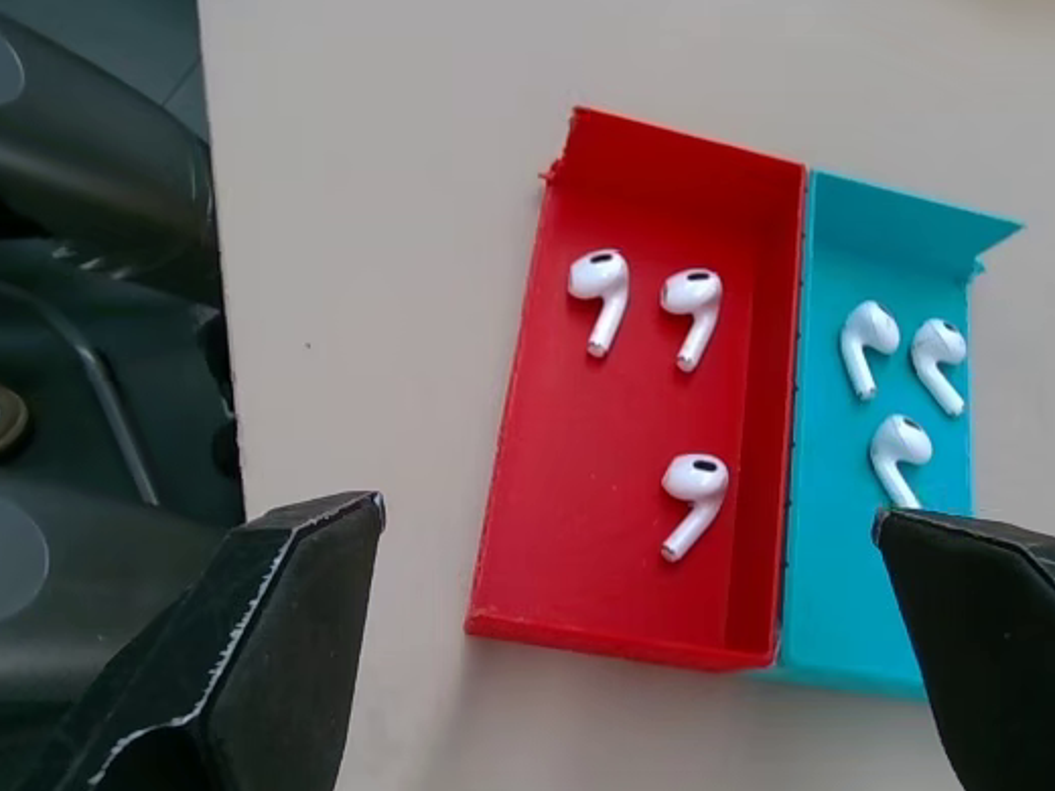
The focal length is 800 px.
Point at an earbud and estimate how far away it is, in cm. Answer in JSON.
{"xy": [696, 479], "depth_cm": 22.2}
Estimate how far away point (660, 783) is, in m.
0.206
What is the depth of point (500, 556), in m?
0.216
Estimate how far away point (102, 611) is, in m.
0.328
